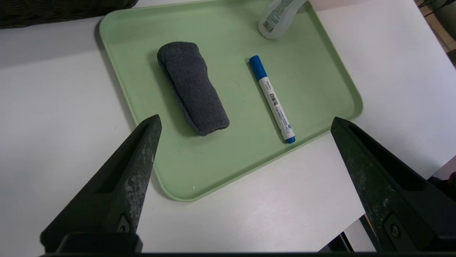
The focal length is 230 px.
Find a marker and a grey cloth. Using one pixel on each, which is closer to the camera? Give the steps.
Marker: at (255, 63), depth ≈ 35.5 cm
Grey cloth: at (181, 61), depth ≈ 28.3 cm
Depths: 28.3 < 35.5
Closer: grey cloth
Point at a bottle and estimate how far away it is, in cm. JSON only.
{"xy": [278, 17], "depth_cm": 35.1}
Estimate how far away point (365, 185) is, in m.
0.094
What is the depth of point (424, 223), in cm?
6.5
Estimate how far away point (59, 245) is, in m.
0.061
